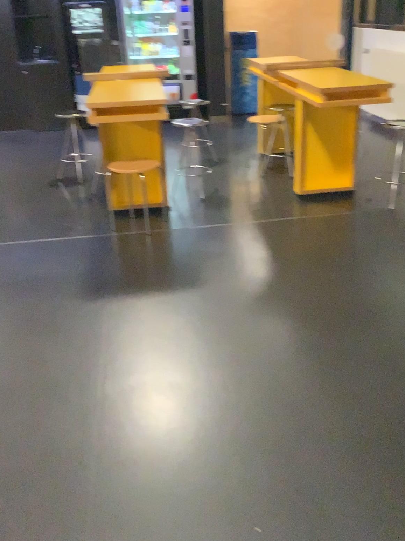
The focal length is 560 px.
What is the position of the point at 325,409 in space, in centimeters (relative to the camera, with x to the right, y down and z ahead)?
(47, 53, 213)

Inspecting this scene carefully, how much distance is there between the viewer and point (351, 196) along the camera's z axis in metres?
4.38

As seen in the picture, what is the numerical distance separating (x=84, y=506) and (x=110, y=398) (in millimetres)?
538

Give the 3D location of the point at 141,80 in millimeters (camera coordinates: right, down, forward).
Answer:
(-447, -1399, 4110)

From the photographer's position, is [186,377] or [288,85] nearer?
[186,377]

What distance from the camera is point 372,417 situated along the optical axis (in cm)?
207

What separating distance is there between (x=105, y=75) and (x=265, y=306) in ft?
7.66

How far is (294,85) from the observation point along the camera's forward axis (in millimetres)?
4063

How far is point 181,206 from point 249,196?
0.59m

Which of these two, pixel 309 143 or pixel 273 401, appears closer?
pixel 273 401

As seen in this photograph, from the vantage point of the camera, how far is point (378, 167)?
4543 mm

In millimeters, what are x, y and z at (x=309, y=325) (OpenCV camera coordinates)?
(517, 262, 2683)

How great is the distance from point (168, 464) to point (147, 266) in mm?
1640

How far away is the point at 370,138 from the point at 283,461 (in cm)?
355

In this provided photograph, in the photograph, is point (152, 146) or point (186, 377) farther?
point (152, 146)

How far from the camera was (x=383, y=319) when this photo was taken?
2683 mm

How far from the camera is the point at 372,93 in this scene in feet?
12.0

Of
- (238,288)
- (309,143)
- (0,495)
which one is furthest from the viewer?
(309,143)

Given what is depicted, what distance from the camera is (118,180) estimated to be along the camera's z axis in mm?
4318

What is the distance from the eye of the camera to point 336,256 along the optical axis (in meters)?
3.37

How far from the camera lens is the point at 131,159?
13.7 ft

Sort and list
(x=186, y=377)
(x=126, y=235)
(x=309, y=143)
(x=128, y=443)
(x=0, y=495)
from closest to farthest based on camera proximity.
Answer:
(x=0, y=495) → (x=128, y=443) → (x=186, y=377) → (x=126, y=235) → (x=309, y=143)

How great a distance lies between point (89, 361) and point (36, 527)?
878 mm
